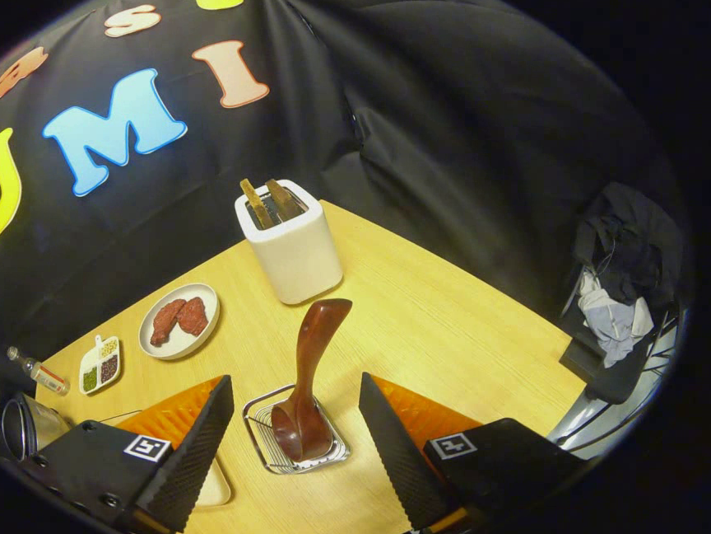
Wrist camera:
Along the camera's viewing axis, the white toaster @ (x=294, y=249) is 37.2 cm out.
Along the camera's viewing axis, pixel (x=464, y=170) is 71.9 cm out.
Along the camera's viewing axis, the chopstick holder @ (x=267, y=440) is 23.9 cm out.
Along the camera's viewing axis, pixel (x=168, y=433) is 6.1 cm out.
